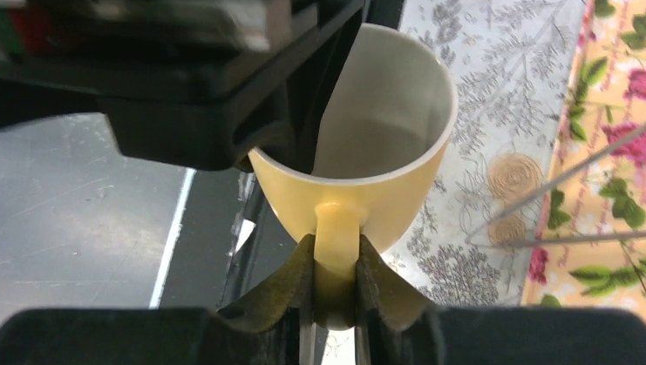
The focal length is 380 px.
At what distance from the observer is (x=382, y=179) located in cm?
12.0

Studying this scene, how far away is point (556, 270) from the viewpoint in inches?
10.12

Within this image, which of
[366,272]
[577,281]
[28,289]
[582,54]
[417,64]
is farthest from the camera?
[28,289]

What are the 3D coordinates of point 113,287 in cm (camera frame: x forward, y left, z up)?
(35.0, 19.3, -9.8)

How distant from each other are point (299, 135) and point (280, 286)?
0.07 m

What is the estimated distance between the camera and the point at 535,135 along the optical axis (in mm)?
283

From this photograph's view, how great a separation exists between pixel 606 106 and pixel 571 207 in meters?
0.08

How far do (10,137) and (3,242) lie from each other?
0.12 metres

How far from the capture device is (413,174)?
4.87 inches

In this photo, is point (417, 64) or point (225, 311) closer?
point (225, 311)

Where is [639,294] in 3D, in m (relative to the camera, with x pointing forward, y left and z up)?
(0.239, -0.212, -0.075)

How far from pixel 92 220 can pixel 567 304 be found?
1.363 feet

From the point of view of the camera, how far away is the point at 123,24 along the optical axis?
59 mm

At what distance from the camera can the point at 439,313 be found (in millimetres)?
33

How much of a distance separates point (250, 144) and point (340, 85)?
0.11 m

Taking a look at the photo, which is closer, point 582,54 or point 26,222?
point 582,54

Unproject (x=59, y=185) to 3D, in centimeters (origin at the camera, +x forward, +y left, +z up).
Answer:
(39.3, 26.9, -0.4)

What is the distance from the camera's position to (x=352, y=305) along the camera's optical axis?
0.12m

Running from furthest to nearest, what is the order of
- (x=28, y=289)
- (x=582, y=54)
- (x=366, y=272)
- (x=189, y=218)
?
(x=28, y=289) → (x=189, y=218) → (x=582, y=54) → (x=366, y=272)

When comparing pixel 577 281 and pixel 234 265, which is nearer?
pixel 577 281

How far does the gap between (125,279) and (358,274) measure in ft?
1.05

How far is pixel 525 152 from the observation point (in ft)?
0.93

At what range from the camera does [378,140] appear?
0.18 m
